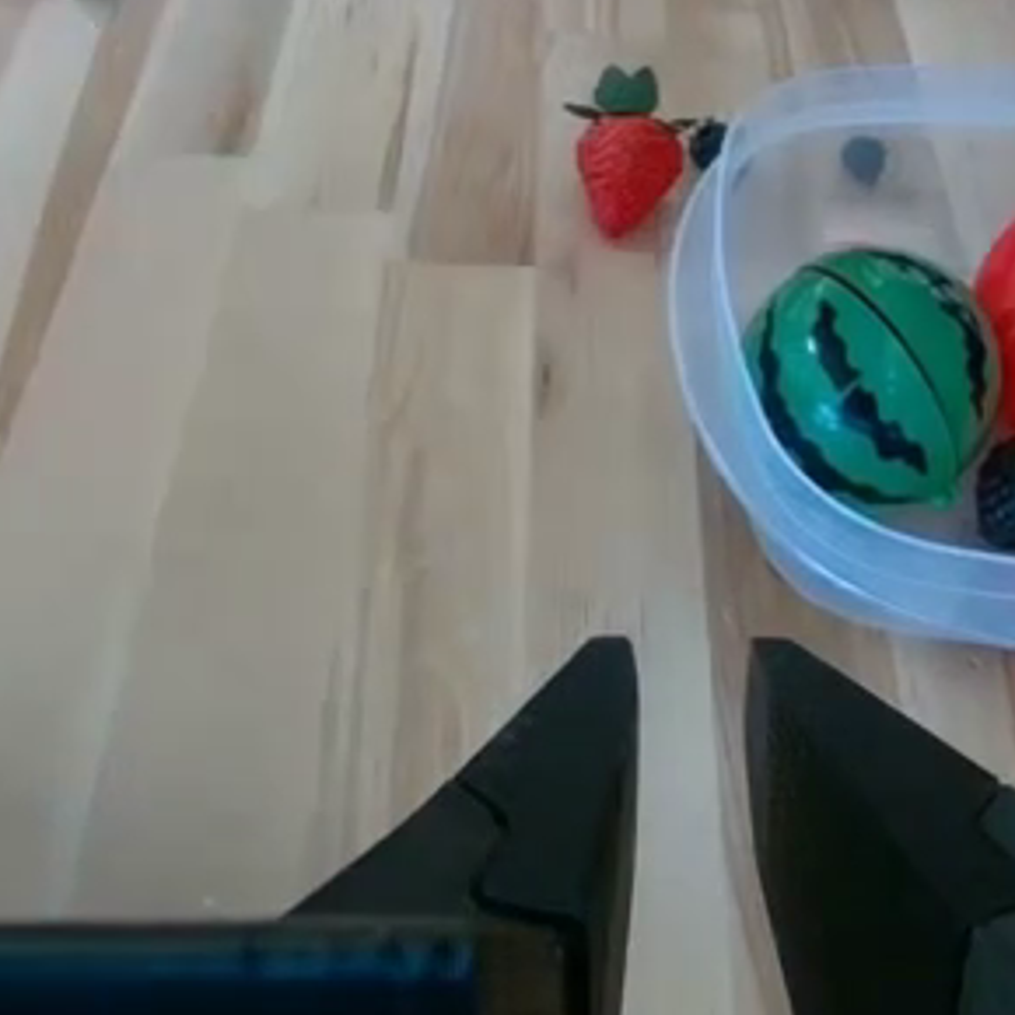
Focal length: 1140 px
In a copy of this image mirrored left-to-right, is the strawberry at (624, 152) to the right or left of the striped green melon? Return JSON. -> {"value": "right"}
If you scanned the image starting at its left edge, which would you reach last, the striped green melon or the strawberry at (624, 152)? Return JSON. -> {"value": "the striped green melon"}
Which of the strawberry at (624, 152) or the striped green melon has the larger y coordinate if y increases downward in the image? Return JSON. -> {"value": "the striped green melon"}
